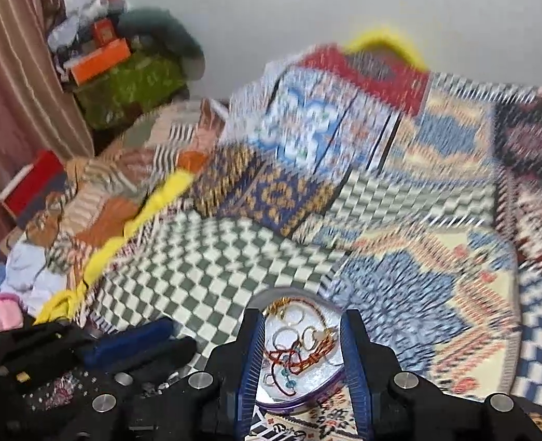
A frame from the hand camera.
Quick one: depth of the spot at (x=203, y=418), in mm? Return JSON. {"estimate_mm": 67}
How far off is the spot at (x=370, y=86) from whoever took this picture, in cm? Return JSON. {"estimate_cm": 53.7}
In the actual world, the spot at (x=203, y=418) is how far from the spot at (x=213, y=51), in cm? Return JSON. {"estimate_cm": 167.5}
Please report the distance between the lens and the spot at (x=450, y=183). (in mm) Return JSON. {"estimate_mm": 383}
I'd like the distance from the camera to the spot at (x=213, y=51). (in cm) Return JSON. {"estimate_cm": 145.0}
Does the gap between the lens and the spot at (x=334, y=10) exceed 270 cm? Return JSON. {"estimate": false}
